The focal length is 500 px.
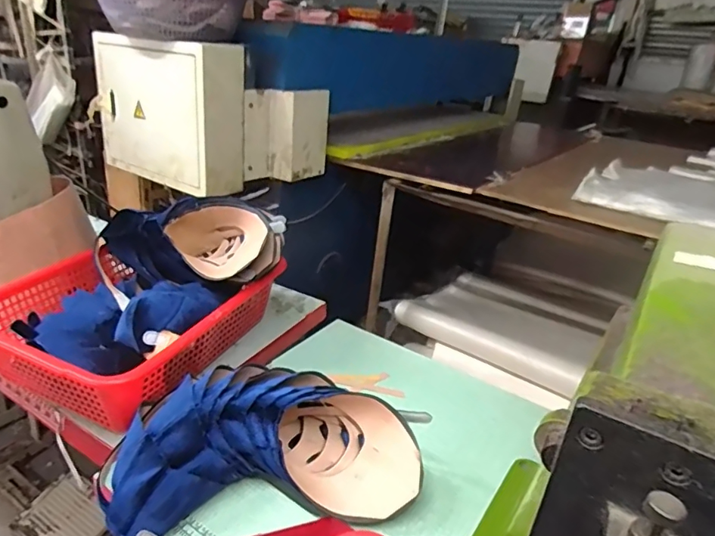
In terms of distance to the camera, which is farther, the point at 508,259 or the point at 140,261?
the point at 508,259

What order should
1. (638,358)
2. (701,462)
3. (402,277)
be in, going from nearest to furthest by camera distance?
(701,462) → (638,358) → (402,277)

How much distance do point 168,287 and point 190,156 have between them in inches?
26.00

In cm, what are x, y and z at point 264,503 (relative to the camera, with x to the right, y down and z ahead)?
(-10.7, 26.9, 56.2)

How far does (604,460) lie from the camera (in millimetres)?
203

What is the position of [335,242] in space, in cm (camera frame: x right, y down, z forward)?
(-8.1, -8.9, 174.4)

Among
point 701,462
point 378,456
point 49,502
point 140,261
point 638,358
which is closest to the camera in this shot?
point 701,462

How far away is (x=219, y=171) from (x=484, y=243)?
4.016 ft

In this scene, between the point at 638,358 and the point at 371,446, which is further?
the point at 371,446

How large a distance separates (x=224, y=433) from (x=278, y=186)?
994mm

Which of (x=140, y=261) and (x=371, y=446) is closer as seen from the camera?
(x=371, y=446)

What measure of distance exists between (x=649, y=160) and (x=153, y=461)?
2171mm

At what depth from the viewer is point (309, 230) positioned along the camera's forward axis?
163.6 centimetres

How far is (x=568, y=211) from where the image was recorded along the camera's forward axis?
1252 millimetres

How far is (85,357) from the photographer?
619mm

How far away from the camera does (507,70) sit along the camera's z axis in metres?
2.52

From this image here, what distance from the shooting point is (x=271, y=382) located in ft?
2.00

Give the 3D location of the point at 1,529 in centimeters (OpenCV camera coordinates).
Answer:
(-89.8, 65.9, 118.9)

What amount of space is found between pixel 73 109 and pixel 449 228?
1761 mm

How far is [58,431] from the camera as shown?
0.66 m

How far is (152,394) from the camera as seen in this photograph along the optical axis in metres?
0.64

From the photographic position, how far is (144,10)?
3.743ft

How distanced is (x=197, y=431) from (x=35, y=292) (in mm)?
408
